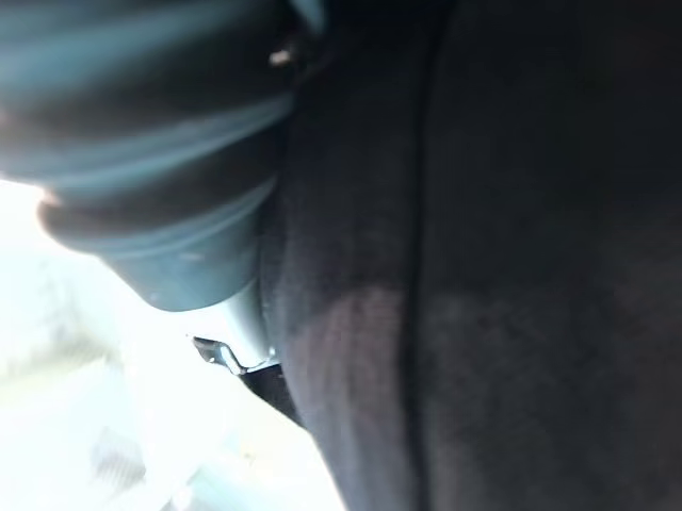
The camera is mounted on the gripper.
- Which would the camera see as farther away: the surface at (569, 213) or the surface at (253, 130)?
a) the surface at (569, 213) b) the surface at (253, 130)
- b
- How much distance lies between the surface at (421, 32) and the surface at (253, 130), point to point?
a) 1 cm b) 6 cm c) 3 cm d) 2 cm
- c
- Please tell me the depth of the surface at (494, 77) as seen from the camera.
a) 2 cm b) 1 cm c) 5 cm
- c
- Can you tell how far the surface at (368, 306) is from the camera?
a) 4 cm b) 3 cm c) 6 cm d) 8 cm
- c
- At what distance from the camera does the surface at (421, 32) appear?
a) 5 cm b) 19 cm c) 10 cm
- a
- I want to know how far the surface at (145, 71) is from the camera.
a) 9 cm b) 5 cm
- b
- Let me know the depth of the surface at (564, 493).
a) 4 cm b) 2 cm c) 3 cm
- a
